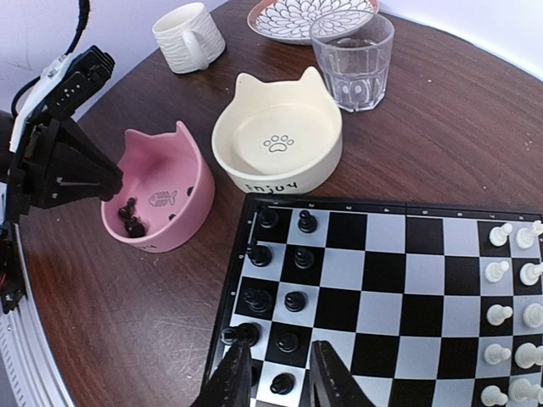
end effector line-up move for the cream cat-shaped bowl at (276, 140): 0 inches left and 1 inch up
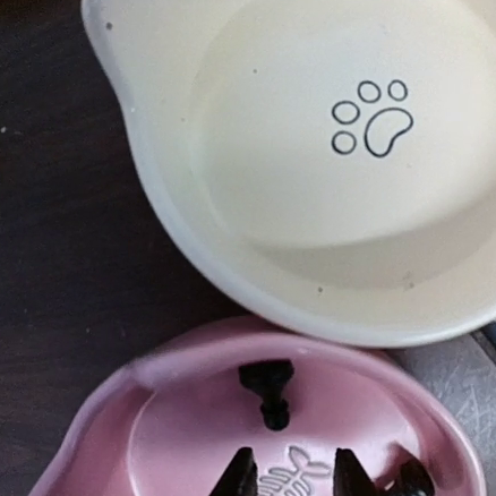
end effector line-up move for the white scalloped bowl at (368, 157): 1 inch right and 3 inches up
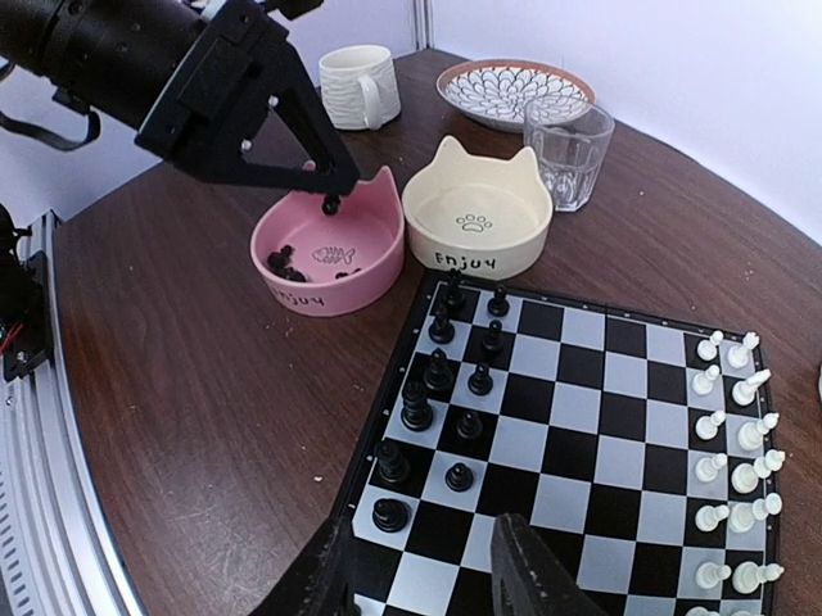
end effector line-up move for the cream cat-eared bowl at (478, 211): 2 inches right and 0 inches up
